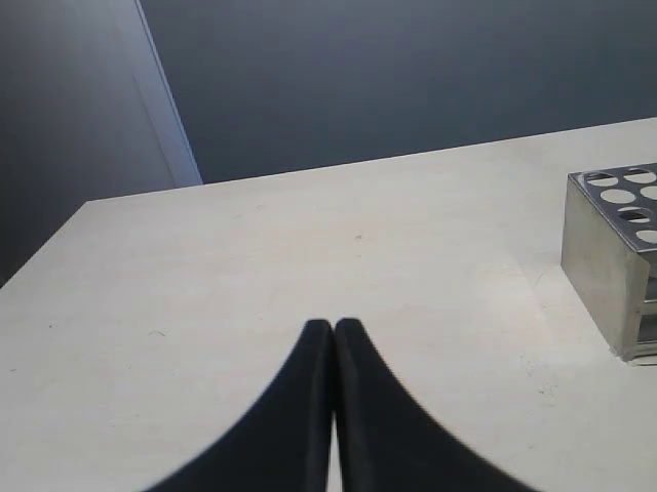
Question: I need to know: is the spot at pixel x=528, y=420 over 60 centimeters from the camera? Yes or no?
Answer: no

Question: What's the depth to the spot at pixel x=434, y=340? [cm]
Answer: 38.8 centimeters

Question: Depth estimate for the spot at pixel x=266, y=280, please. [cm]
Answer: 50.1 centimeters

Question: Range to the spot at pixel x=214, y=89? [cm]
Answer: 100.2 centimeters

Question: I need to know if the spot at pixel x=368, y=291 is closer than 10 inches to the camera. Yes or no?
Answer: no

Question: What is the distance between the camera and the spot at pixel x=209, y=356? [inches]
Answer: 16.5 inches

